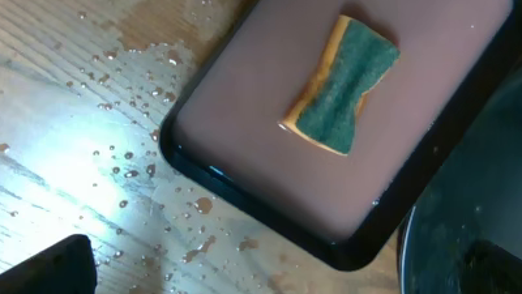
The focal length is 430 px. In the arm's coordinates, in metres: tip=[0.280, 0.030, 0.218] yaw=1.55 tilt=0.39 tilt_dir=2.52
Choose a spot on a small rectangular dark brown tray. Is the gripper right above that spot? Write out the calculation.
Small rectangular dark brown tray: at (251, 69)
Going straight down, the gripper lands at: (207, 113)
Offset right in the image: about 0.032 m
Offset up in the image: about 0.033 m
Image right, in the arm's axes = (cos(yaw), sin(yaw)) = (cos(1.55), sin(1.55)) = (0.021, 1.000)
Image up, in the arm's axes = (-sin(yaw), cos(yaw)) = (-1.000, 0.021)
Move = offset right * image right + offset up * image up = 0.032 * (0.021, 1.000) + 0.033 * (-1.000, 0.021) = (-0.032, 0.033) m
New position = tip + move = (0.280, 0.030) + (-0.032, 0.033) = (0.248, 0.063) m
Distance to move = sqrt((-0.032)^2 + 0.033^2) = 0.046 m
Lined up (within 0.02 m)? 0.046 >= 0.02, so no
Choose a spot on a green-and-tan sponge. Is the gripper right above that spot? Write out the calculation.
Green-and-tan sponge: at (343, 85)
Going straight down, the gripper lands at: (207, 113)
Offset right in the image: about 0.098 m
Offset up in the image: about 0.022 m
Image right, in the arm's axes = (cos(yaw), sin(yaw)) = (cos(1.55), sin(1.55)) = (0.021, 1.000)
Image up, in the arm's axes = (-sin(yaw), cos(yaw)) = (-1.000, 0.021)
Move = offset right * image right + offset up * image up = 0.098 * (0.021, 1.000) + 0.022 * (-1.000, 0.021) = (-0.020, 0.098) m
New position = tip + move = (0.280, 0.030) + (-0.020, 0.098) = (0.260, 0.128) m
Distance to move = sqrt((-0.020)^2 + 0.098^2) = 0.100 m
Lined up (within 0.02 m)? 0.100 >= 0.02, so no
